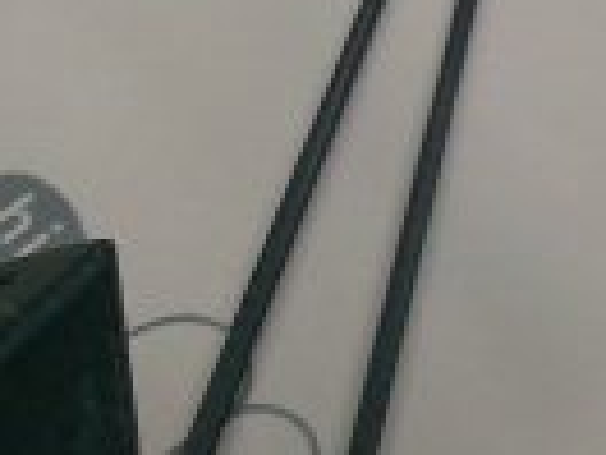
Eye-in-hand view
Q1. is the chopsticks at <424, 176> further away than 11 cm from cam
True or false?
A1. true

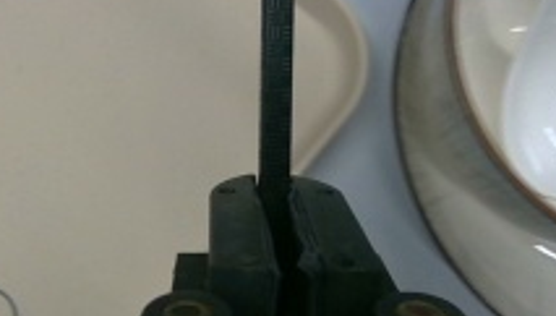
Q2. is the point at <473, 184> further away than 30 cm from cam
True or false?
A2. false

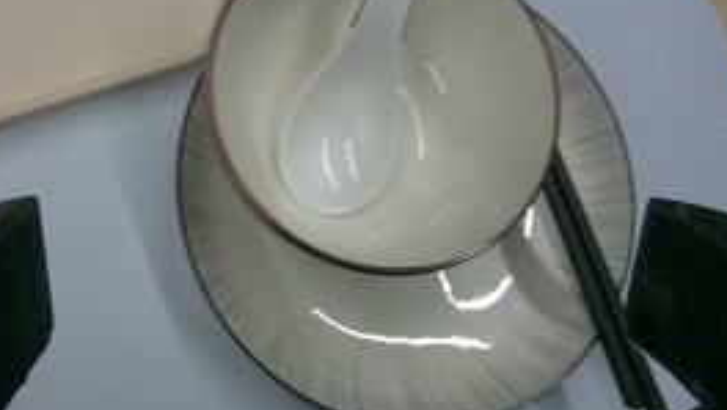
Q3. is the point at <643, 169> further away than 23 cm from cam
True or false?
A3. true

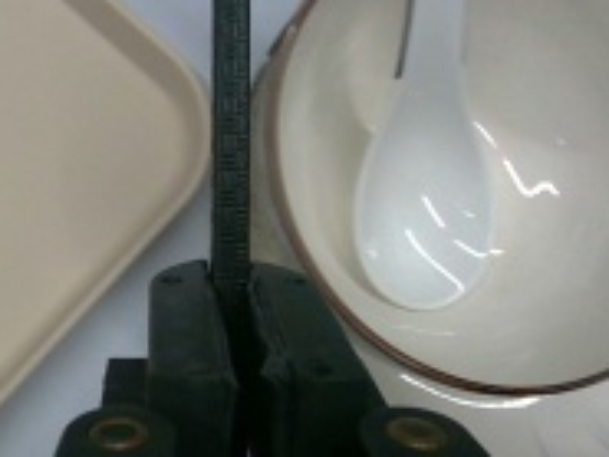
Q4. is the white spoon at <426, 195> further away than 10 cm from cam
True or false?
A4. true

